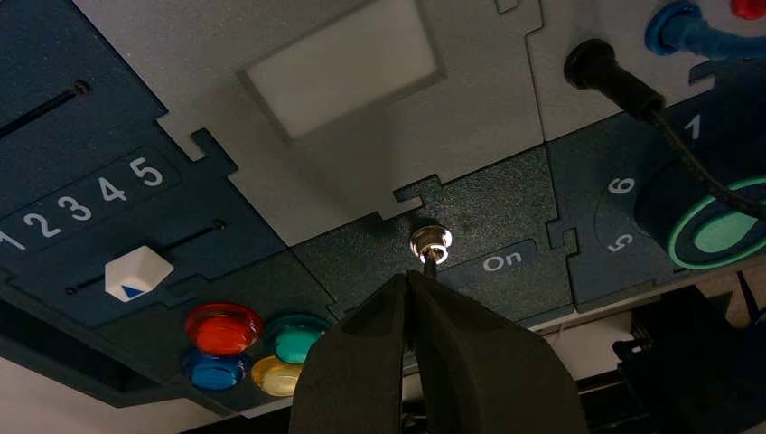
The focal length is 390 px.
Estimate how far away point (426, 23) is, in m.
0.103
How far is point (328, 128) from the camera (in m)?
0.119
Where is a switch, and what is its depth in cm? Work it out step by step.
Location: (136, 271)
Opposite edges: (127, 254), (146, 293)
Apparent size = √((146 − 127)² + (293 − 254)²) = 43 px
Real size ≈ 1.5 cm
Depth = focal length × real size / apparent size = 390 × 1.5 / 43 = 13.6 cm
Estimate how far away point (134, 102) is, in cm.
10.8
